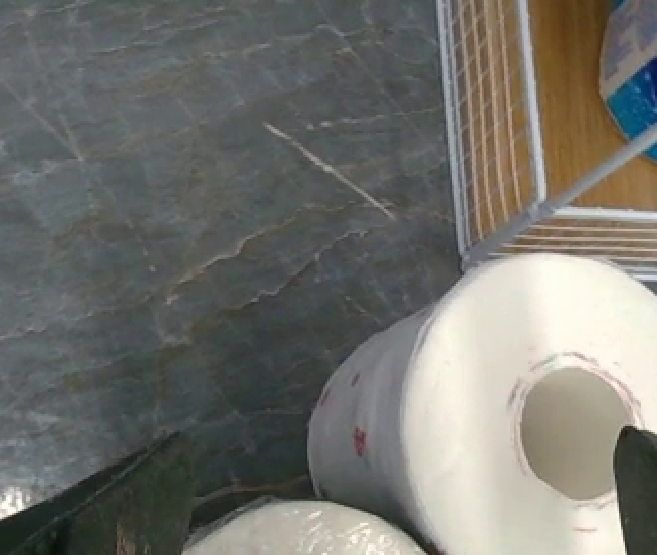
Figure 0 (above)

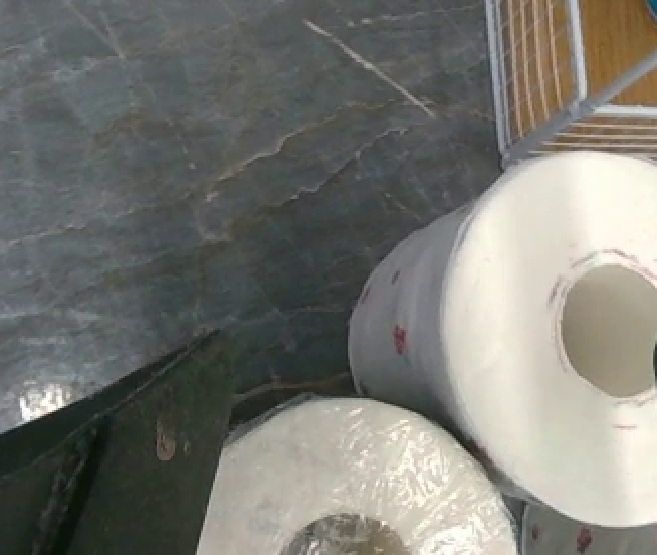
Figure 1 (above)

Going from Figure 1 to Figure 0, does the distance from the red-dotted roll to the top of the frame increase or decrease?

Increase

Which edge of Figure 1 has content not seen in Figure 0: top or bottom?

Bottom

